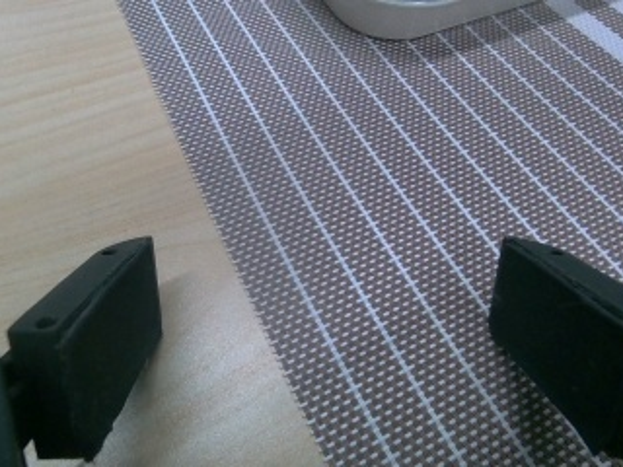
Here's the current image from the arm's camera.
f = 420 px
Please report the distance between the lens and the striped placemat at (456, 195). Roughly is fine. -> Looks like 12 centimetres.
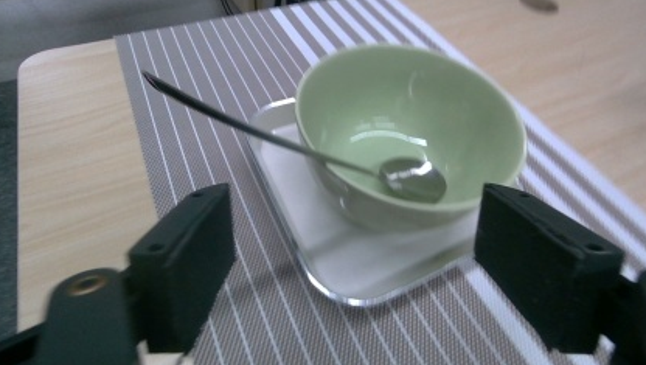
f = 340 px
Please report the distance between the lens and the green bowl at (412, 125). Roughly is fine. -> Looks like 23 centimetres.
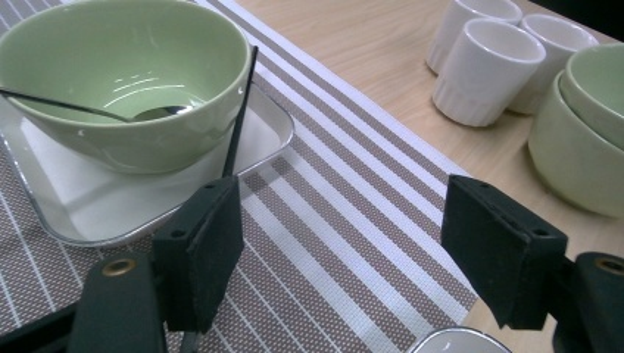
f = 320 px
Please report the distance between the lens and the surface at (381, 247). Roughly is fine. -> Looks like 19 centimetres.
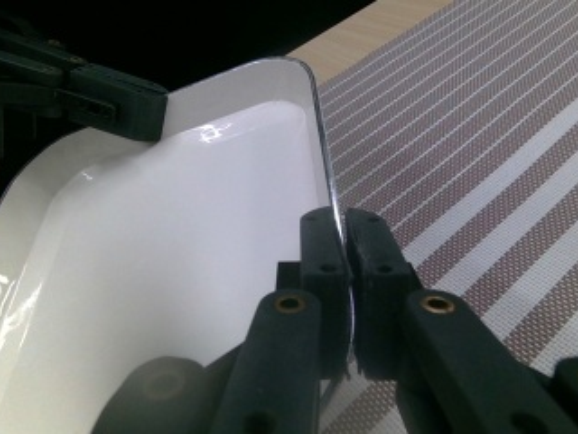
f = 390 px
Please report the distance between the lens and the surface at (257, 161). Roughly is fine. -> Looks like 17 centimetres.
